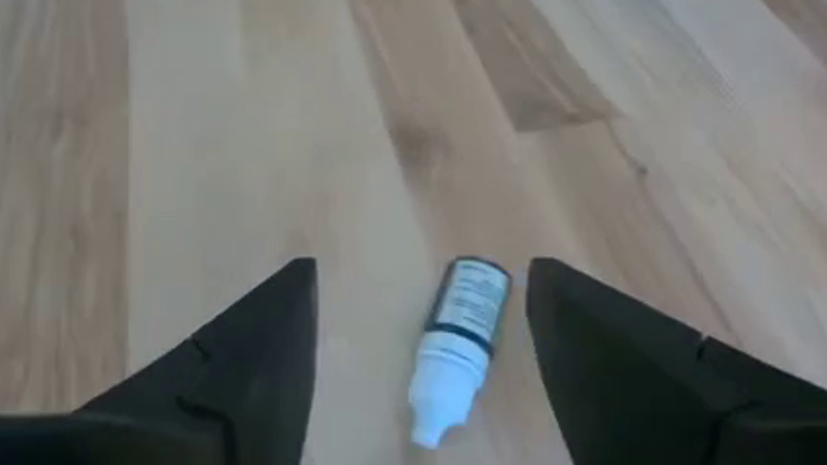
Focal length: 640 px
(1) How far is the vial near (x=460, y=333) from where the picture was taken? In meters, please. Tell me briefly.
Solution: It's about 0.154 m away.
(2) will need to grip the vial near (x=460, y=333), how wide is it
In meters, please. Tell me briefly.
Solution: I'd say 0.016 m.
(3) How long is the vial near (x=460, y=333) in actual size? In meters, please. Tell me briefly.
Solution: Somewhere around 0.048 m.
